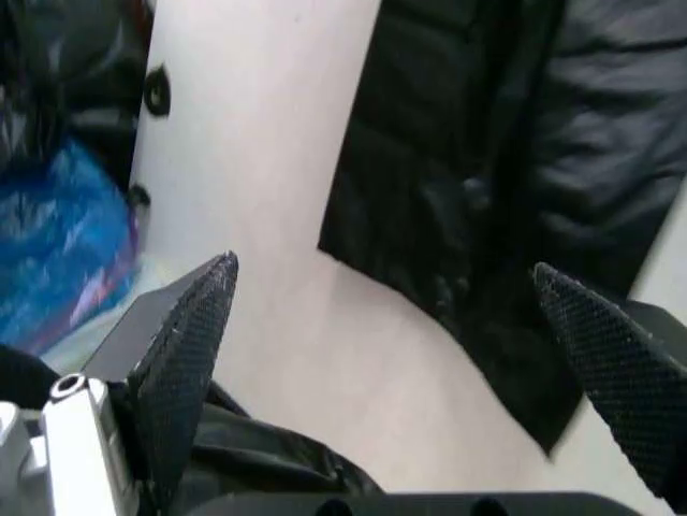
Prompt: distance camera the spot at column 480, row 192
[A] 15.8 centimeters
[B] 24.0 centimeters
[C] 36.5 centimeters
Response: C

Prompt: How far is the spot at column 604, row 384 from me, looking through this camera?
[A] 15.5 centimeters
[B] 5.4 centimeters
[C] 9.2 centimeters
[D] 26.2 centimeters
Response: C

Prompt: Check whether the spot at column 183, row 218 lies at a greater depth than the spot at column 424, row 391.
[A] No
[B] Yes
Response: B

